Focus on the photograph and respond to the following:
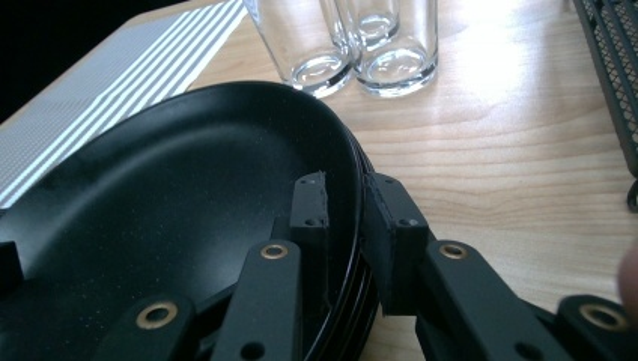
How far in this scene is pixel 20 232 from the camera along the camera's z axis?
0.187 m

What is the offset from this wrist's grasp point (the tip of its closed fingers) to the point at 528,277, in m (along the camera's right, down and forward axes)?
(0.073, 0.031, 0.014)

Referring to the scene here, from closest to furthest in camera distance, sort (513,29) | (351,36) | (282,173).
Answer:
(282,173), (351,36), (513,29)

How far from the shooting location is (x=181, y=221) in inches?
7.22

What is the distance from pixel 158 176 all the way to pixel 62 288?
0.077 m

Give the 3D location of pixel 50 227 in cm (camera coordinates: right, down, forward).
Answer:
(-16.1, 2.9, 19.5)

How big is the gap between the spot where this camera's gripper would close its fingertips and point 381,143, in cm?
9.4

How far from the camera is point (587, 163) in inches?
5.82

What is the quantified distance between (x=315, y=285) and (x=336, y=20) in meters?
0.182

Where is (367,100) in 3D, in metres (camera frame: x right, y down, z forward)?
(0.035, -0.056, 0.229)

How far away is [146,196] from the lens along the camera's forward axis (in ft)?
0.664

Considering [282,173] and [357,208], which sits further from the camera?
[282,173]

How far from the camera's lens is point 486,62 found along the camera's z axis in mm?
215

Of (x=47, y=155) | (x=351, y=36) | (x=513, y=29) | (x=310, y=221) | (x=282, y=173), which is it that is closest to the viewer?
(x=310, y=221)

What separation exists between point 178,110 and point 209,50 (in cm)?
20.0

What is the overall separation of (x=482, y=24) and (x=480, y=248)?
0.188 metres

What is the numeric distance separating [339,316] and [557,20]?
25.4cm

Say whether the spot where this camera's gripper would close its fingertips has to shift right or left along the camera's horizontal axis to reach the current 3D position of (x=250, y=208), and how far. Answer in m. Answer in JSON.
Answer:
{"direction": "left", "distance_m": 0.044}

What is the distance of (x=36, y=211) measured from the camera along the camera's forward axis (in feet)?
0.634

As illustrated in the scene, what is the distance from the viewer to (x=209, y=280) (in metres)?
0.152

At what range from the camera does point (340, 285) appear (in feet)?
0.280

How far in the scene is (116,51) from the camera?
0.505m

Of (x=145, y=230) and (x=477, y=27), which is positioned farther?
(x=477, y=27)

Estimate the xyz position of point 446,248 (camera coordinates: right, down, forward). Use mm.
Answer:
(28, 15, 71)

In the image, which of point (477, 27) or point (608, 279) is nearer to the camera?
point (608, 279)

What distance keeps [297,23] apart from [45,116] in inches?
15.52

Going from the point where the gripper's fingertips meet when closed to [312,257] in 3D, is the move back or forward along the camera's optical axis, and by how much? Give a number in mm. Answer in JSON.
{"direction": "back", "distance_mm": 38}
